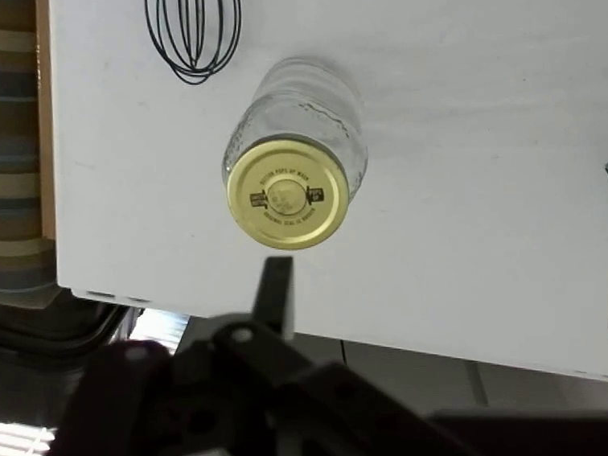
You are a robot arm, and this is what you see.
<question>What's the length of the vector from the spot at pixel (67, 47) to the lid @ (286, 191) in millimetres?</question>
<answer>Roughly 262mm</answer>
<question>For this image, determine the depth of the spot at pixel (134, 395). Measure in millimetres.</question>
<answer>Roughly 98mm</answer>
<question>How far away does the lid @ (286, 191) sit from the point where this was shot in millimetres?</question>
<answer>Roughly 313mm</answer>
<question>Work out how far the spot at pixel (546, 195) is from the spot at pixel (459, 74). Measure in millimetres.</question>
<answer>Roughly 131mm</answer>
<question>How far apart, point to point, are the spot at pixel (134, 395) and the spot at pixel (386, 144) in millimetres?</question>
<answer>Roughly 404mm</answer>
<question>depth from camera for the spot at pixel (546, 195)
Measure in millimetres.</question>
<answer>Roughly 485mm</answer>
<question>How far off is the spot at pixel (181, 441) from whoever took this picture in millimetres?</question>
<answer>Roughly 115mm</answer>
